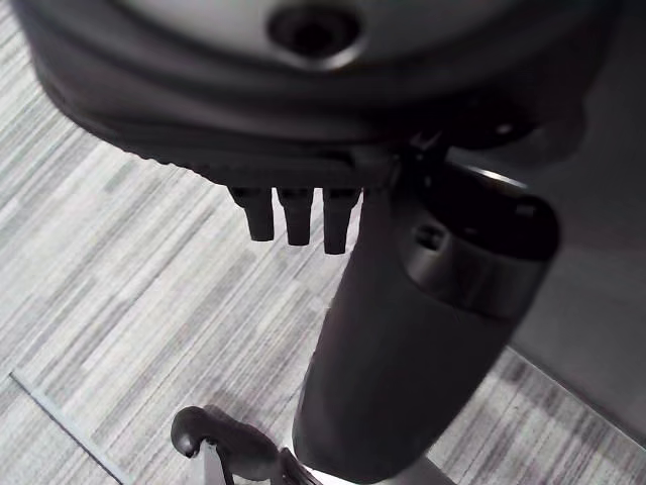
depth of the spot at pixel <434, 219>: 6 cm
depth order the spot at pixel <583, 175> vs the spot at pixel <223, 236> - farther: the spot at pixel <223, 236>
the spot at pixel <364, 240> or the spot at pixel <366, 417> in front: the spot at pixel <364, 240>
nearer item, the spot at pixel <334, 441> vs the spot at pixel <156, 277>: the spot at pixel <334, 441>
estimated 3D distance, the spot at pixel <434, 219> to the spot at pixel <156, 277>: 69 cm
true distance the spot at pixel <364, 240> to the spot at pixel <366, 417>: 6 cm
